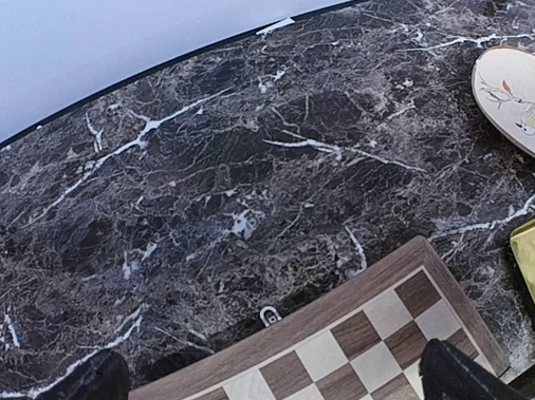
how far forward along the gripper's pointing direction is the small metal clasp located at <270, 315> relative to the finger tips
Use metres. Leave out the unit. 0.156
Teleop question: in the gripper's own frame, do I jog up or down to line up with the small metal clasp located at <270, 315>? down
